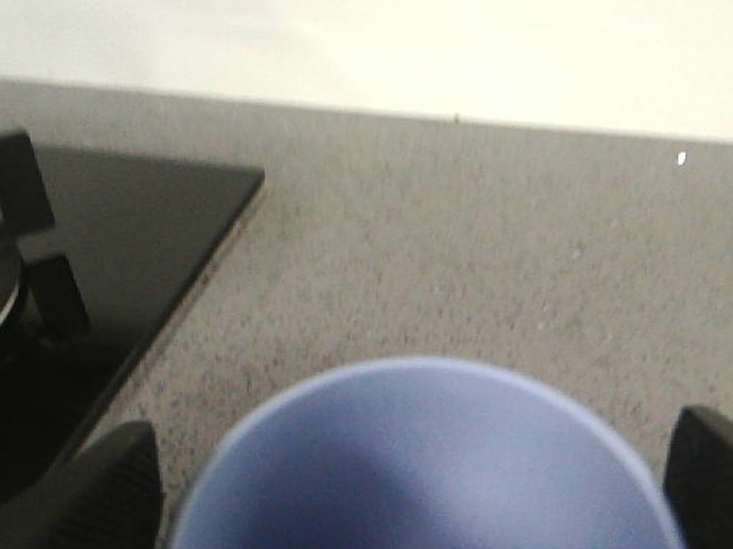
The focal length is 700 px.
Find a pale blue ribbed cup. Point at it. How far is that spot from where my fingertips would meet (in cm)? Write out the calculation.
Where the fingertips would meet: pixel (423, 464), depth: about 11.7 cm
Pale blue ribbed cup: pixel (402, 496), depth: about 15.4 cm
Ahead = object depth - fingertip depth = 15.4 - 11.7 = 3.7 cm
Right of the fingertips: about -0.4 cm
Down from the fingertips: about 1.7 cm
Distance = sqrt(ahead^2 + right^2 + down^2) = sqrt(3.7^2 + (-0.4)^2 + 1.7^2) = 4.1 cm
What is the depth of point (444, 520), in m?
0.157
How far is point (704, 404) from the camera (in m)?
0.285
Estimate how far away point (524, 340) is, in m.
0.313
